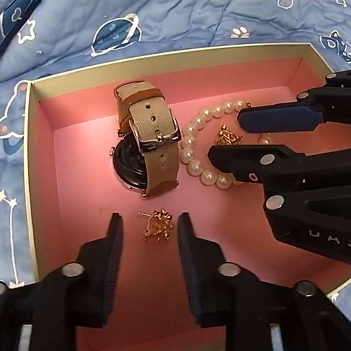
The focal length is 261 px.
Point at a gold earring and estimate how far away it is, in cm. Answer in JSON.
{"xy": [158, 225], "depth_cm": 14.3}
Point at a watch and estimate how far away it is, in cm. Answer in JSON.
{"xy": [149, 142], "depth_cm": 11.0}
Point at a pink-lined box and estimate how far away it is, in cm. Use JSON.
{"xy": [73, 150], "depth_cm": 16.5}
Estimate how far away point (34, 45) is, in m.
0.19
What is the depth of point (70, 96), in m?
0.15
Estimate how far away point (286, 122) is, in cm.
13.5
